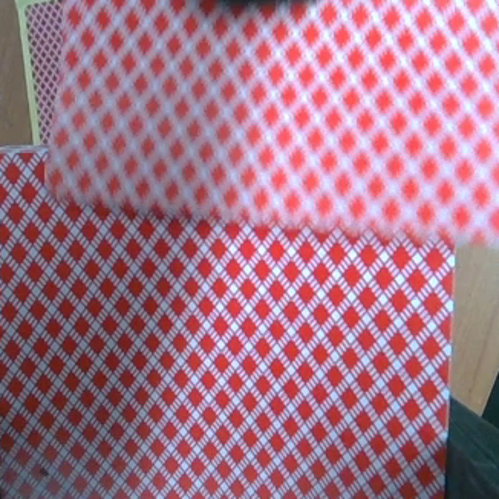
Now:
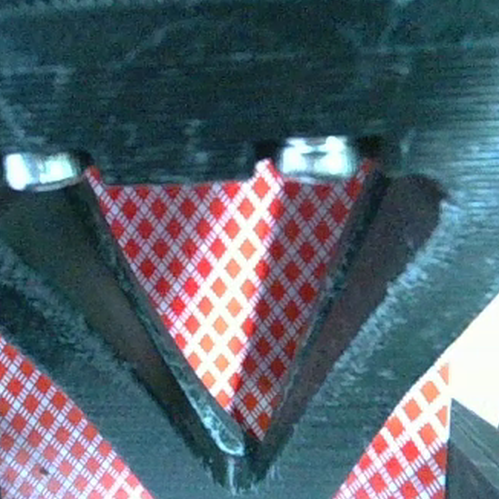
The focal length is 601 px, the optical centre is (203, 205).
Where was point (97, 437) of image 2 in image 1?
moved
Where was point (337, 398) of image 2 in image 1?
moved
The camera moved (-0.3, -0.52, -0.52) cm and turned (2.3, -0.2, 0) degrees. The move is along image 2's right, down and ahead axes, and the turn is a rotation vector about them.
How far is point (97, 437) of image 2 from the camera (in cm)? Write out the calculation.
Match in image 1: it moved, so can't triangulate
Estimated depth ≈ 7.2 cm
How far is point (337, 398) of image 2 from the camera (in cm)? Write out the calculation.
Match in image 1: it moved, so can't triangulate
Estimated depth ≈ 6.1 cm
